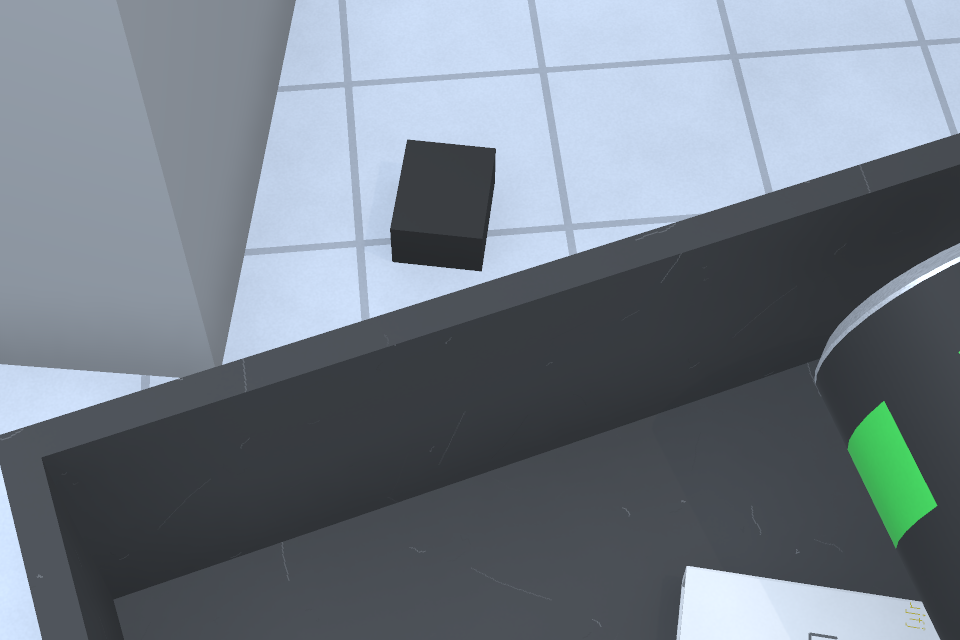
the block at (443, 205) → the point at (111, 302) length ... 0.09 m
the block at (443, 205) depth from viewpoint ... 0.40 m
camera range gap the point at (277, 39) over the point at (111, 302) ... 0.07 m
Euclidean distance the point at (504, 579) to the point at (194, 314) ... 0.10 m
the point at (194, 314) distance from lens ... 0.37 m
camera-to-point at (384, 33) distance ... 0.46 m
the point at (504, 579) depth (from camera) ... 0.36 m
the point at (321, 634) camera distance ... 0.35 m
